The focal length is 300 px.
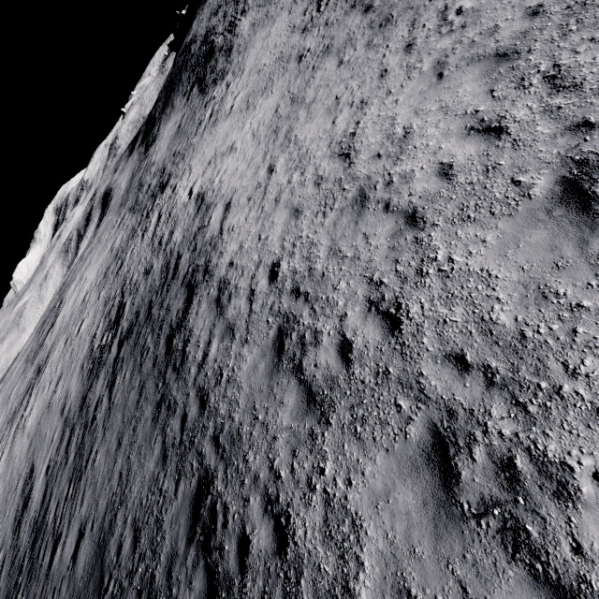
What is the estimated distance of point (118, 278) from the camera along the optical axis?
906 inches

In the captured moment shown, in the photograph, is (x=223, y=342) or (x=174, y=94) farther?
(x=174, y=94)

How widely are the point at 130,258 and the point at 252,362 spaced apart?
2005 cm

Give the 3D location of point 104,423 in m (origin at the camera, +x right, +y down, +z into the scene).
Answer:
(-8.70, 5.53, 13.35)

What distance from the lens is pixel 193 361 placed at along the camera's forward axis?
9.70 metres

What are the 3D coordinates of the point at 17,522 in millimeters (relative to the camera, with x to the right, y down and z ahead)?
(-16518, 13066, 17531)

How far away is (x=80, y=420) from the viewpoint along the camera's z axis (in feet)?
51.9

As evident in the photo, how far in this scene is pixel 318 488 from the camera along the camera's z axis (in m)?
4.96

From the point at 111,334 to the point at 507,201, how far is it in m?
19.9

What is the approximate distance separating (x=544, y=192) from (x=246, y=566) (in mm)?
7964

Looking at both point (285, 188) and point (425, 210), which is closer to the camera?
point (425, 210)

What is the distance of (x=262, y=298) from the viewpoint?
8.45 meters

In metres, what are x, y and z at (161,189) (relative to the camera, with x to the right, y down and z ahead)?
(-12.65, -10.08, 27.45)

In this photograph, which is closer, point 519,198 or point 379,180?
point 519,198

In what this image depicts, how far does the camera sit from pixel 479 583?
3.22 m

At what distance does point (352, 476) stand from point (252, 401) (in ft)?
9.93

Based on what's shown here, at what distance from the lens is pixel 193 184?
795 inches

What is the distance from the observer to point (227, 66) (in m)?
29.9

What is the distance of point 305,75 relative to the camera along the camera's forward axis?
1476cm

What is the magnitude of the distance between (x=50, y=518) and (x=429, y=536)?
18.5 meters

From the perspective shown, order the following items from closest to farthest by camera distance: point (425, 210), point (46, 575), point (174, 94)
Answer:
1. point (425, 210)
2. point (46, 575)
3. point (174, 94)

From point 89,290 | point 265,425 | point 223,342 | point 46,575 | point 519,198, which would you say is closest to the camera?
point 519,198

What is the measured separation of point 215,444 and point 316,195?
23.9 feet
